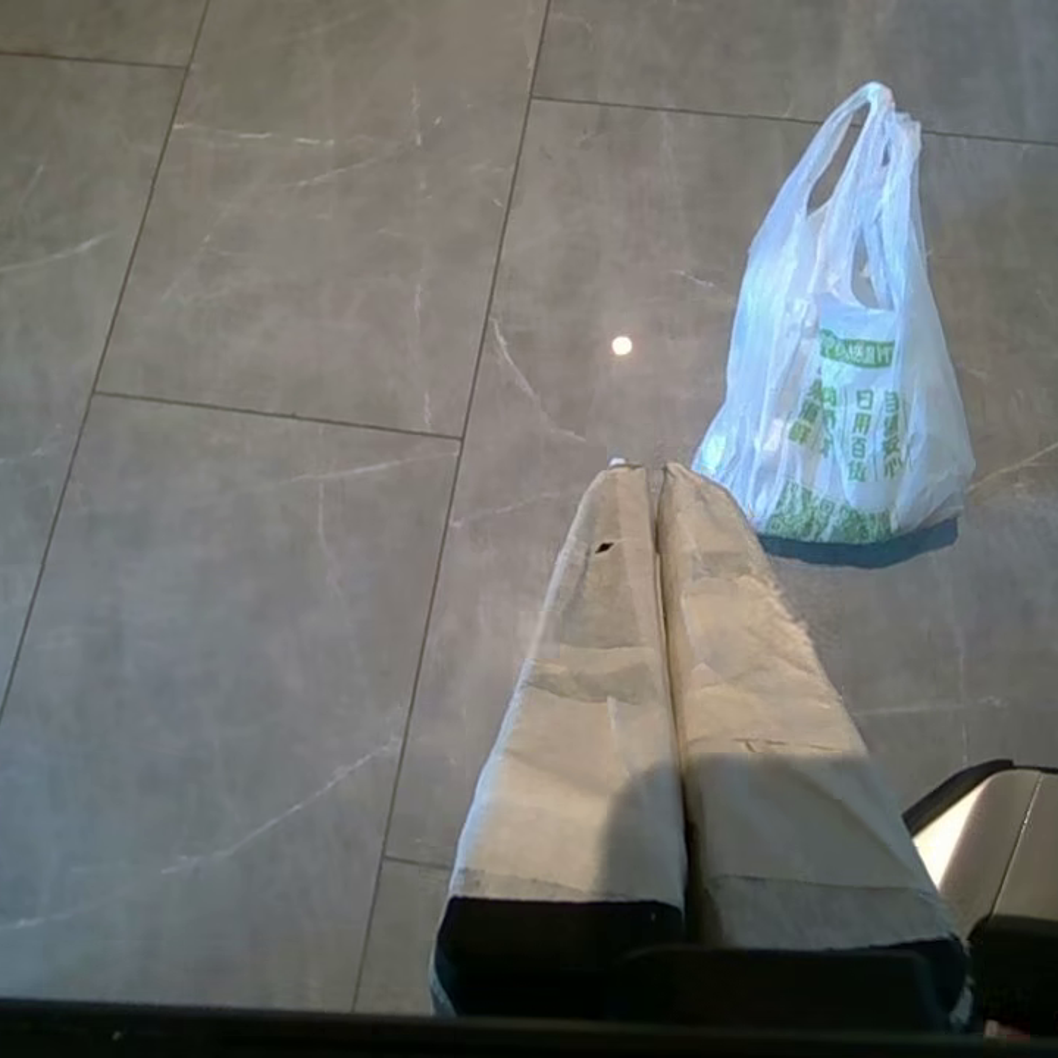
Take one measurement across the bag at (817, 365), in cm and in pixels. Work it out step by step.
Actual span ≈ 31.9 cm
Endpoints: (787, 181), (846, 542)
Span in pixels = √((846 - 787)² + (542 - 181)²) = 366 px
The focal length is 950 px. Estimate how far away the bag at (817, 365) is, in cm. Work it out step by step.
Distance = focal length · actual span / span in pixels = 950 · 31.9 / 366 = 82.8 cm
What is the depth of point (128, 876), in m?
0.882
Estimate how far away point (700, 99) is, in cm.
104.8
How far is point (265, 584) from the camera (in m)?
0.944
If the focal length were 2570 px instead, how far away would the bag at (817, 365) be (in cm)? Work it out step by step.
Distance = focal length · actual span / span in pixels = 2570 · 31.9 / 366 = 224.0 cm
